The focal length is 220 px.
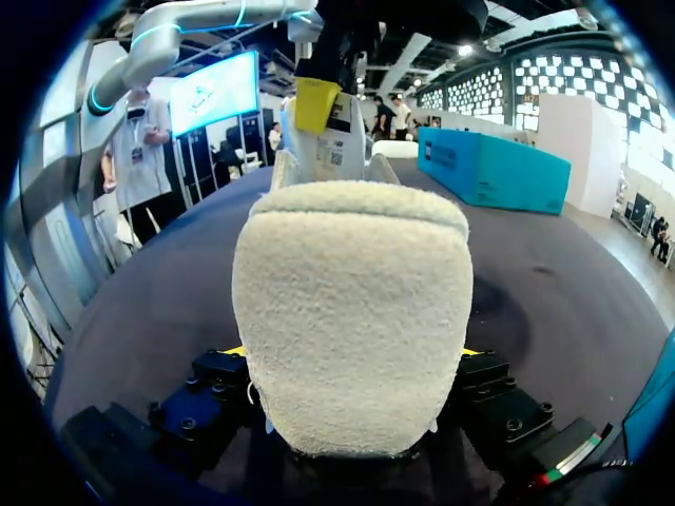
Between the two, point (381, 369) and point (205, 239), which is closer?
point (381, 369)

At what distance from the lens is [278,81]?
415.7 cm

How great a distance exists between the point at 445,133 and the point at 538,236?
0.300 metres

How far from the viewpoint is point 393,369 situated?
0.051 meters

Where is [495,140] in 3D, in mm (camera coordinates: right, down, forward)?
(248, -206, 287)

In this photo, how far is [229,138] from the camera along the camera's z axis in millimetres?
3149

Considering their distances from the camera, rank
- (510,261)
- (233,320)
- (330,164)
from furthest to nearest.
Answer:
1. (510,261)
2. (233,320)
3. (330,164)

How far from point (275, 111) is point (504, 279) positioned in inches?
226.43

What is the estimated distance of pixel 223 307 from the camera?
0.174m

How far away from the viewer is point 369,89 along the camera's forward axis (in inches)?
212.98

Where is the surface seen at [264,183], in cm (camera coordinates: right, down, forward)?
(-24.7, -21.0, 56.4)

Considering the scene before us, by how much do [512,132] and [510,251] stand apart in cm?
675.3

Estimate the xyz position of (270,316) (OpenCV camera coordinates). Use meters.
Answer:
(-0.021, 0.015, 0.052)

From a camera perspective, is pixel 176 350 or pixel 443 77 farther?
pixel 443 77

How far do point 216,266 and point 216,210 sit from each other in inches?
9.92

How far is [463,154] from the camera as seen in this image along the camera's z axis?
0.354 meters

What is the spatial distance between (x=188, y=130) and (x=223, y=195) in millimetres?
1939

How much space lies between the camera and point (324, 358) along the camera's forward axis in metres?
0.051

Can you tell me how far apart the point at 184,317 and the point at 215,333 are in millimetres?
49

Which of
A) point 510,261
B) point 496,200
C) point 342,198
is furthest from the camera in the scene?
point 496,200

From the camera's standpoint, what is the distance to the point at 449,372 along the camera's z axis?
5.5 cm

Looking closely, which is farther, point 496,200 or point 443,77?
point 443,77

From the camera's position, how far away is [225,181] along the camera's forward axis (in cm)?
292.1
